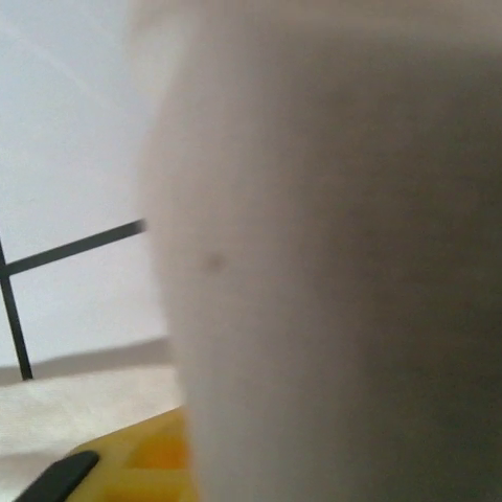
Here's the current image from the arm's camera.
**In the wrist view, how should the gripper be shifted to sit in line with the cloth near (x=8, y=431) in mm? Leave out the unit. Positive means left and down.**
(+89, +37)

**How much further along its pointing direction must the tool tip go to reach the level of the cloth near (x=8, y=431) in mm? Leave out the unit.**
24

